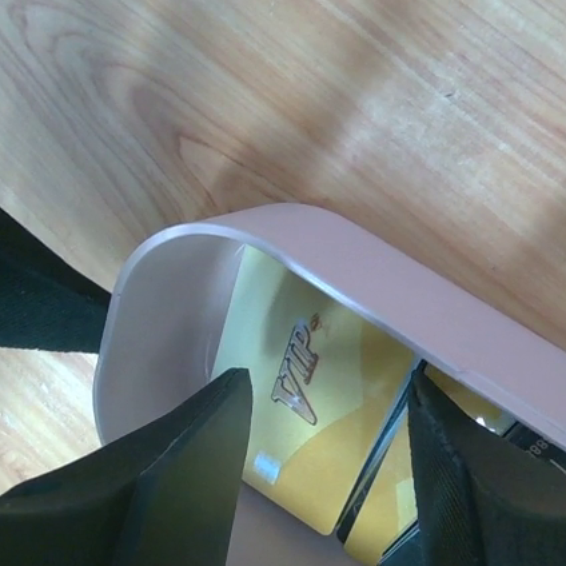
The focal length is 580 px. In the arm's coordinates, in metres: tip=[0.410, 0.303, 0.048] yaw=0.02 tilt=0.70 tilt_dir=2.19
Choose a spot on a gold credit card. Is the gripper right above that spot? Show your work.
Gold credit card: at (326, 363)
Going straight down, the gripper lands at: (338, 370)
Gap right in the image ≈ -0.003 m
Gap up in the image ≈ 0.001 m
Image right, in the arm's axes = (cos(yaw), sin(yaw)) = (cos(0.02), sin(0.02)) = (1.000, 0.020)
Image up, in the arm's axes = (-sin(yaw), cos(yaw)) = (-0.020, 1.000)
Move = gap right × image right + gap up × image up = -0.003 × (1.000, 0.020) + 0.001 × (-0.020, 1.000) = (-0.003, 0.001) m
New position = tip + move = (0.410, 0.303) + (-0.003, 0.001) = (0.407, 0.304) m
Distance to move = √((-0.003)² + 0.001²) = 0.003 m
Lined up (within 0.02 m)? 0.003 < 0.02, so yes
